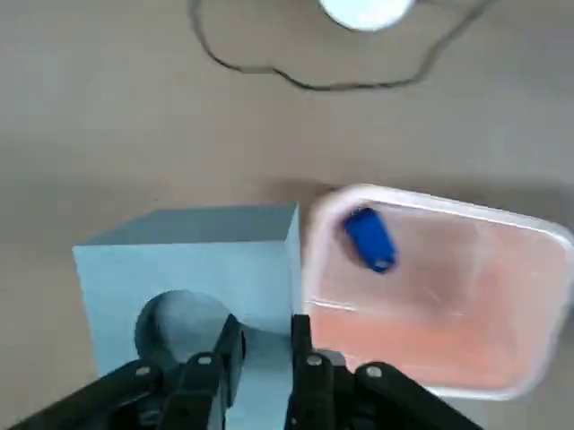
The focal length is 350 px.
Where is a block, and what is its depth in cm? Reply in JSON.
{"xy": [164, 277], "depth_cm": 14.4}
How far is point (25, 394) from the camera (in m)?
0.513
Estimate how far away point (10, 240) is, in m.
0.466
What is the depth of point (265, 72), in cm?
45.9
